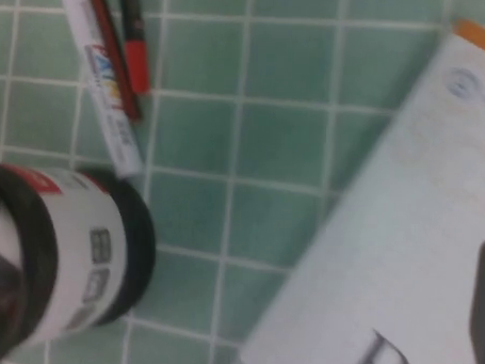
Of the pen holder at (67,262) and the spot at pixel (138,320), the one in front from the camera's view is the pen holder at (67,262).
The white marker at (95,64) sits 35.4 cm from the camera.
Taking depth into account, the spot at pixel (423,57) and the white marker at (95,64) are 17.4 cm apart.
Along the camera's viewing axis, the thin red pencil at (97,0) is 35.8 cm out.
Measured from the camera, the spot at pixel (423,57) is 29.5 cm away.
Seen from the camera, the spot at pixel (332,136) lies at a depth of 31.0 cm.
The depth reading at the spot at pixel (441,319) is 27.3 cm.
